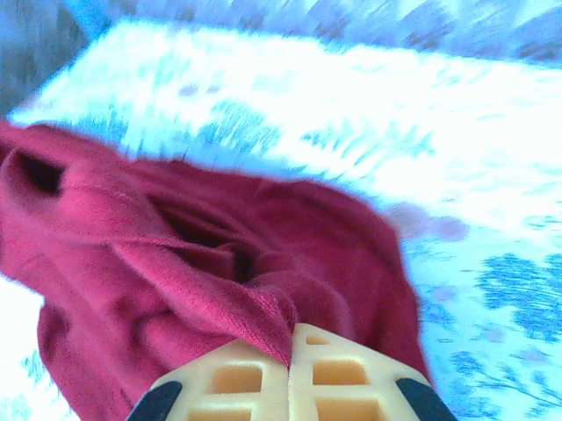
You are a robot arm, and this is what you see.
Question: How far off is the spot at pixel (361, 154) from the spot at pixel (241, 38)? Answer in cm.
Answer: It comes to 32.4 centimeters.

Question: What's the z-distance of the spot at pixel (23, 82) from the camera? Answer in cm.
Answer: That's 62.2 centimeters.

Question: How far from the camera would you say the spot at pixel (361, 154) is? Answer in cm.
Answer: About 39.0 centimeters.

Question: From this vantage point, how far off is the spot at pixel (241, 38)? Answer in cm.
Answer: 56.4 centimeters from the camera.

Question: Estimate the camera's range to the spot at pixel (468, 143). Answer in cm.
Answer: The spot at pixel (468, 143) sits about 37.4 centimeters away.

Question: Tell me the distance from the viewpoint to the spot at pixel (406, 146). Answer in cm.
Answer: Somewhere near 38.6 centimeters.

